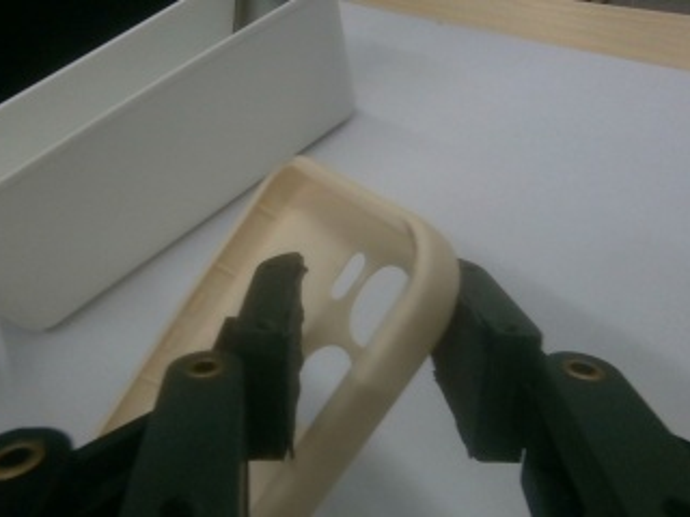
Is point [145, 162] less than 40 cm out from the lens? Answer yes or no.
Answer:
Yes
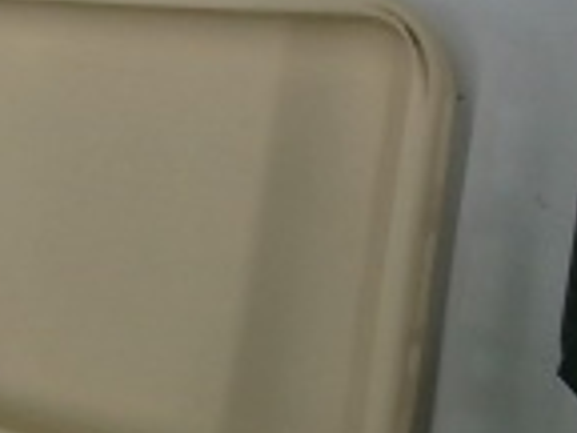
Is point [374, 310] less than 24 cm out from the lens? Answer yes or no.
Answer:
Yes
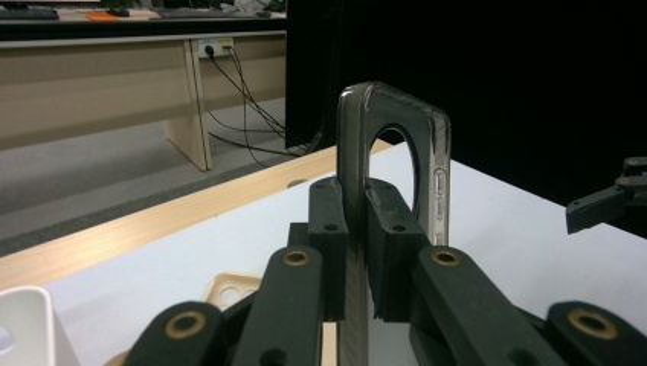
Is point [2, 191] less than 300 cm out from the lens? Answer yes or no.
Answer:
Yes
